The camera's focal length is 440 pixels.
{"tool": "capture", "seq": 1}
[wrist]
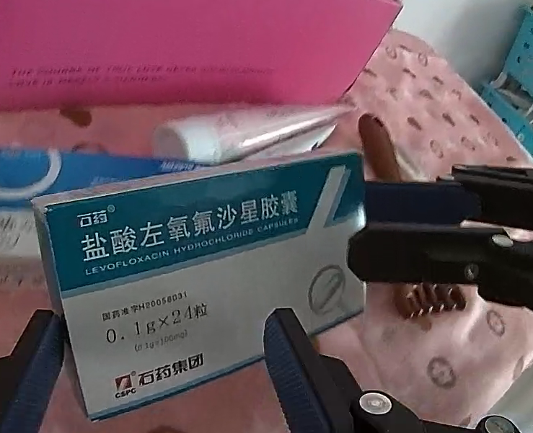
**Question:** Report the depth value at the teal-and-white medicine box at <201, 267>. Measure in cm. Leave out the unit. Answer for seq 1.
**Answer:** 12.5

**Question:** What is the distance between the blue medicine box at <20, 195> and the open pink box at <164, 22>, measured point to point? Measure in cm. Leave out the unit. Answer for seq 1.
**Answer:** 12.6

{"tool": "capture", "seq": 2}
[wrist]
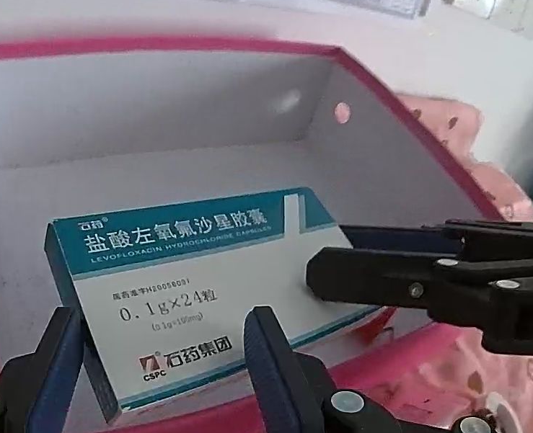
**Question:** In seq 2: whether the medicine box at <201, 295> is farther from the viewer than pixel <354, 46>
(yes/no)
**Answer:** no

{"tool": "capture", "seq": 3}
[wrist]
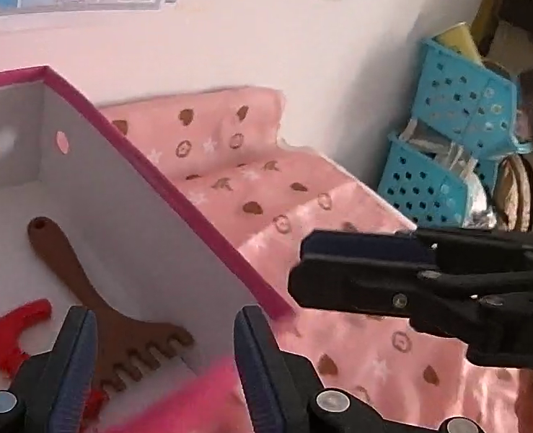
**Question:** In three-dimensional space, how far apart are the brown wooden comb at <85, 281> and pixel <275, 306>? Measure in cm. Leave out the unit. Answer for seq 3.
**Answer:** 14.0

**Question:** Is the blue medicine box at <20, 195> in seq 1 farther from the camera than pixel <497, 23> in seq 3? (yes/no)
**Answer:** no

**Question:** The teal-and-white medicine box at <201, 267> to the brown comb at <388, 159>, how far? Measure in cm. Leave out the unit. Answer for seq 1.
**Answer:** 19.7

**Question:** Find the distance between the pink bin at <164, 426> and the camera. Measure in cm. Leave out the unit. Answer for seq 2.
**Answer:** 11.6

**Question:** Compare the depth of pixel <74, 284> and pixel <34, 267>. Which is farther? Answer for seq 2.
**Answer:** pixel <34, 267>

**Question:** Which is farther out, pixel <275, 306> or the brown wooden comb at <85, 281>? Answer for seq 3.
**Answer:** brown wooden comb at <85, 281>

